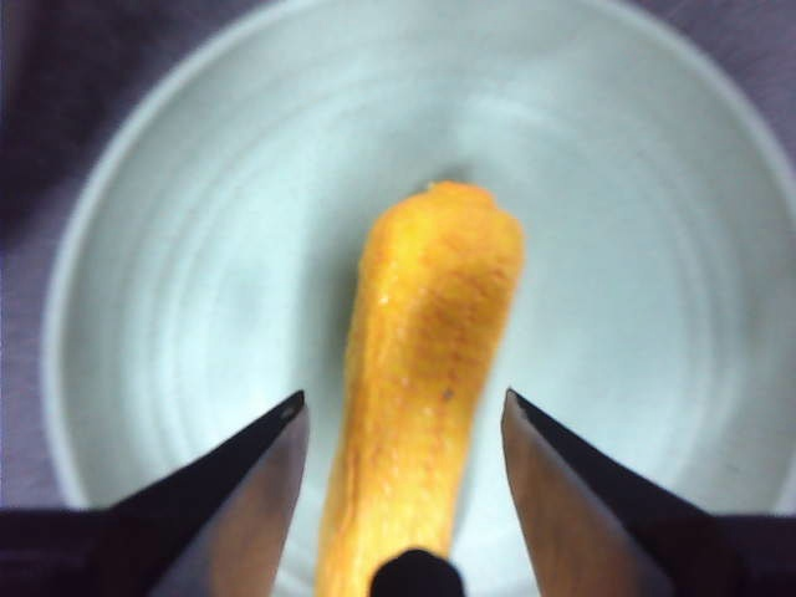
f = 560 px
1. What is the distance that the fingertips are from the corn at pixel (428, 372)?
Approx. 0.009 m.
